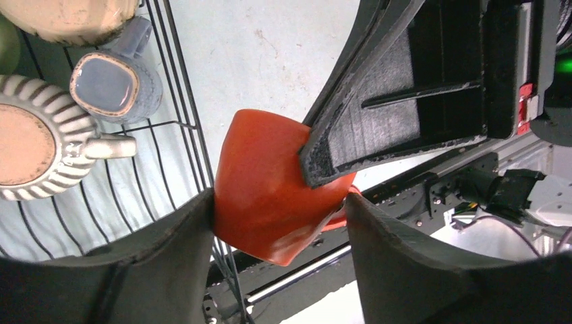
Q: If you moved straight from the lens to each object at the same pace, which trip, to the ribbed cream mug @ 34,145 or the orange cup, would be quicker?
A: The orange cup.
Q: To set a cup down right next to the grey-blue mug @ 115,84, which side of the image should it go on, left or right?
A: Left.
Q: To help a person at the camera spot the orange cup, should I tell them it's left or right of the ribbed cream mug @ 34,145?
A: Right.
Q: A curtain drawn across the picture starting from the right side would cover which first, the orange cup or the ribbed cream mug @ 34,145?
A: The orange cup.
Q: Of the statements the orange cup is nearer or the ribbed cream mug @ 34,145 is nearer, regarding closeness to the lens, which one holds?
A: The orange cup is nearer.
